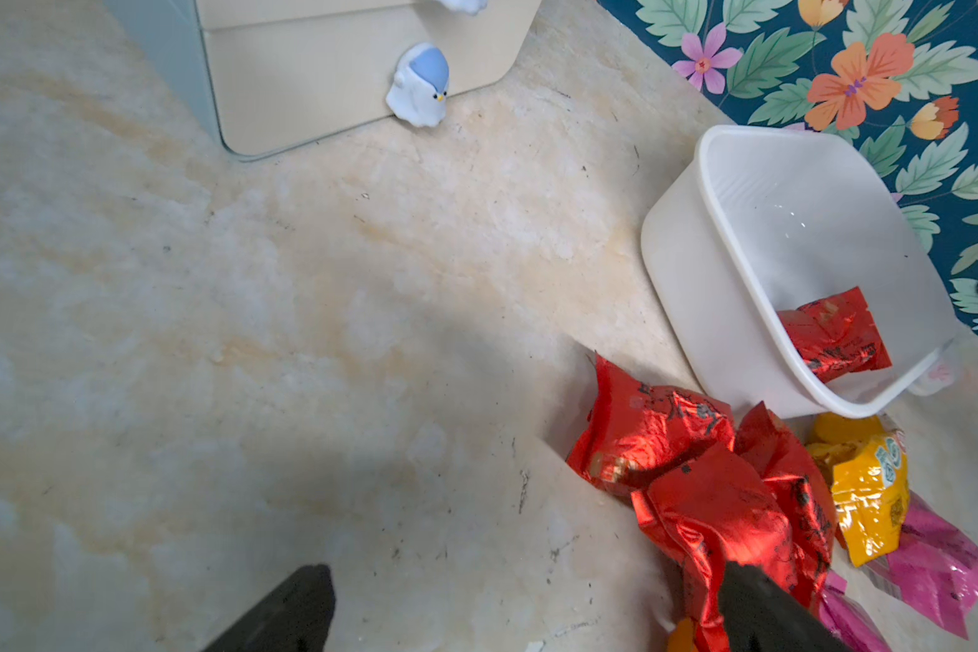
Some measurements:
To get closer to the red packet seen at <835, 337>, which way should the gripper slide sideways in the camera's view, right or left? right
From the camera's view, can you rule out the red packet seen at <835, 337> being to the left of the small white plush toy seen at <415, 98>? yes
